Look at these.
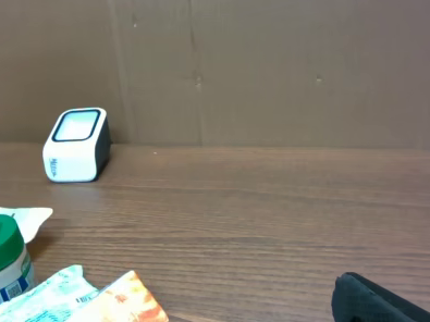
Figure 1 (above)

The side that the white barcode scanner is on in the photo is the left.
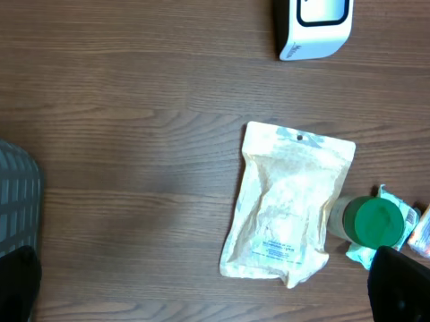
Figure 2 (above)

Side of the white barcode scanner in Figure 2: right.
